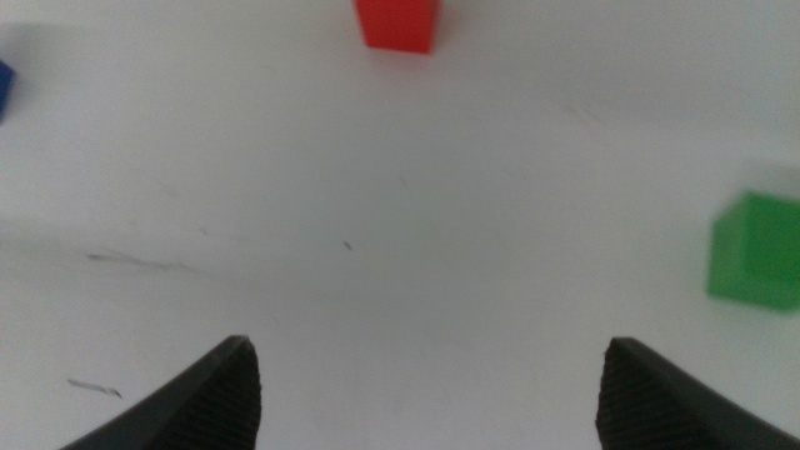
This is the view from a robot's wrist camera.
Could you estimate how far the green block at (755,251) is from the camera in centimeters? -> 30.9cm.
